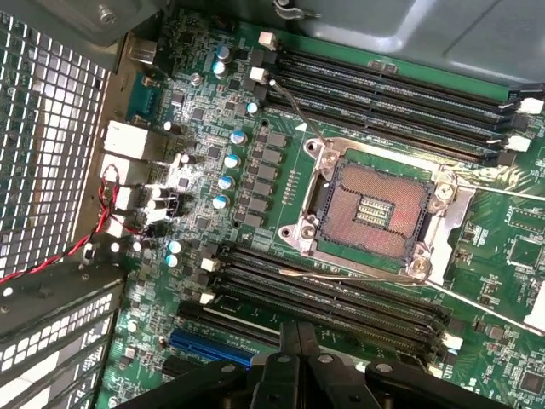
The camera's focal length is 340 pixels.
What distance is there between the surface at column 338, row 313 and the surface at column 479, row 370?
Approx. 9.2 centimetres
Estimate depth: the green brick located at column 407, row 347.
No green brick in view
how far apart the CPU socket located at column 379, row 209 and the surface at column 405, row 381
Approx. 12.5 centimetres
